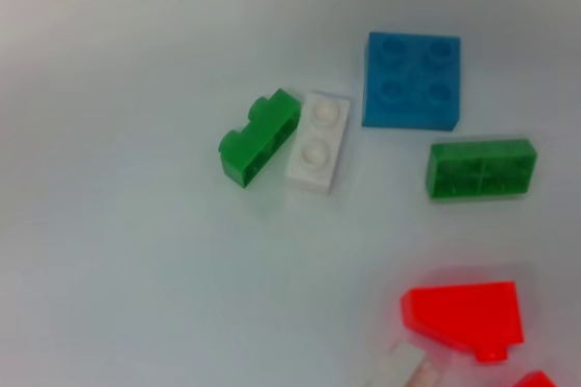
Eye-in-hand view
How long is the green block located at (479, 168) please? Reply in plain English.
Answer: Probably 3.3 centimetres.
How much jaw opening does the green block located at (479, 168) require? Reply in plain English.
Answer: Looks like 1.9 centimetres.
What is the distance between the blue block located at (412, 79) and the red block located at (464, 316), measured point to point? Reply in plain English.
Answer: Looks like 8.3 centimetres.
